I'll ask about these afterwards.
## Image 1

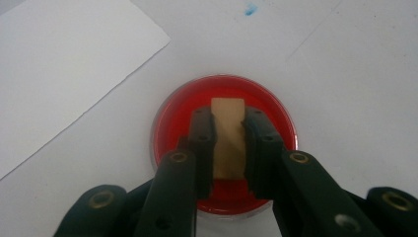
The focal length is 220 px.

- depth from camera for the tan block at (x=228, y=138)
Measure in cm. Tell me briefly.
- Depth: 9.4 cm.
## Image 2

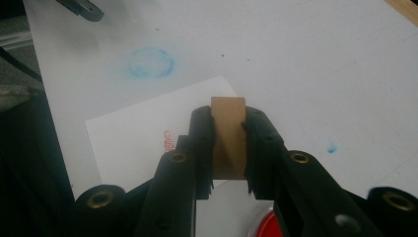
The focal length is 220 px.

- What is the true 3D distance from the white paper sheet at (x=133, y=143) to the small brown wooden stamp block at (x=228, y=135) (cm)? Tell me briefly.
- Close to 12.2 cm.
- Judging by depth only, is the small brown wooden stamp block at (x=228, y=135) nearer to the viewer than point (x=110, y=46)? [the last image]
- Yes
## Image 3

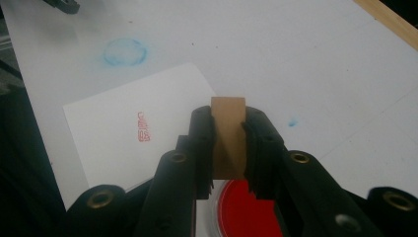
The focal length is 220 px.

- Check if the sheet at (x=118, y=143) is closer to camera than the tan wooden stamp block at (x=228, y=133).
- No
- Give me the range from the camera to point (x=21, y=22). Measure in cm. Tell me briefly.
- I'd say 25.2 cm.
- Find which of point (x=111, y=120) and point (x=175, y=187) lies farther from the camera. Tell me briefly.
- Point (x=111, y=120) is more distant.
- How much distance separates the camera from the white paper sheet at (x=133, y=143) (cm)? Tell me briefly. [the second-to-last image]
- Depth: 19.1 cm.
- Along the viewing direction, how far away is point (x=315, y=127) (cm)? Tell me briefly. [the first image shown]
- Roughly 13.3 cm.
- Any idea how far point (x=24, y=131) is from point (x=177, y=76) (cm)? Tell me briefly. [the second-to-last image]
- roughly 18.0 cm
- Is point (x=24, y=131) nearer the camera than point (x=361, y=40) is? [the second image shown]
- Yes
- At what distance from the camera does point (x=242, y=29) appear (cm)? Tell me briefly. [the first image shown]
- Roughly 15.6 cm.
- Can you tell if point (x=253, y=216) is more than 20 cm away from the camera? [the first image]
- No
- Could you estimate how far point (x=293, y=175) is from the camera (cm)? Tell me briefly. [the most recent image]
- The camera is 6.4 cm from point (x=293, y=175).
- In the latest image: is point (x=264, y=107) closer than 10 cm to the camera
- No
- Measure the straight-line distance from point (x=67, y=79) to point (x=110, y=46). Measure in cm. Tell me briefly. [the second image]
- Estimated: 5.8 cm.
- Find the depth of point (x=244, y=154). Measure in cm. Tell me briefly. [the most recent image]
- Point (x=244, y=154) sits about 9.3 cm away.
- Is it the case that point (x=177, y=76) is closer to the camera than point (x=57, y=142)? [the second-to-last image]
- No
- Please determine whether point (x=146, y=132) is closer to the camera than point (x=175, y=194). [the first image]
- No
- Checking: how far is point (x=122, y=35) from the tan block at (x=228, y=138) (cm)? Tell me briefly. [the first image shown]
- They're about 11.2 cm apart.
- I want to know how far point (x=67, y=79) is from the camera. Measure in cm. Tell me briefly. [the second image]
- Around 21.4 cm.
